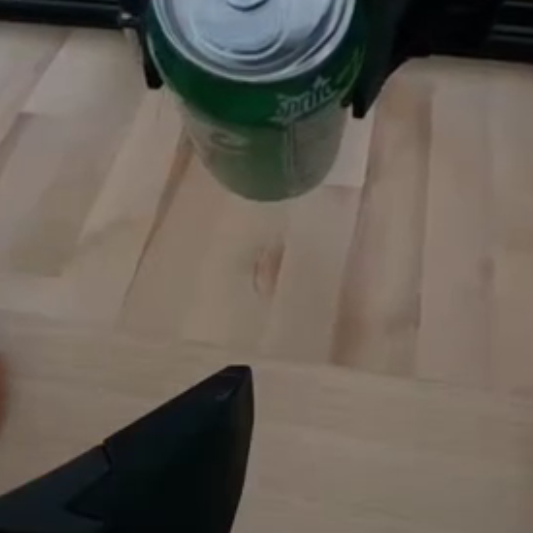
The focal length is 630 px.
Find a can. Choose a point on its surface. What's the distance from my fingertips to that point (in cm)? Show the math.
Where the fingertips would meet: at (413, 399), depth ≈ 11.0 cm
Can: at (254, 26), depth ≈ 17.6 cm
Ahead = object depth - fingertip depth = 17.6 - 11.0 = 6.6 cm
Right of the fingertips ≈ -3.8 cm
Down from the fingertips ≈ -9.3 cm
Distance = √(ahead² + right² + down²) = √(6.6² + (-3.8)² + (-9.3)²) = 12.0 cm
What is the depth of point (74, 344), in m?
0.21
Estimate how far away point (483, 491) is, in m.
0.18
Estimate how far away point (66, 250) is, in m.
0.41
